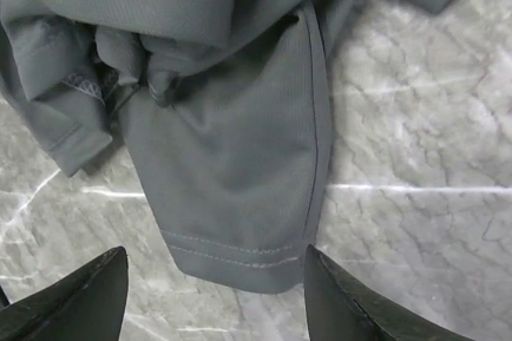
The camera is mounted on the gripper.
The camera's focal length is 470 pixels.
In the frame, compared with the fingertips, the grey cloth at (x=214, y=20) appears higher.
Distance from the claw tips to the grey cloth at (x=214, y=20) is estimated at 0.078 m.
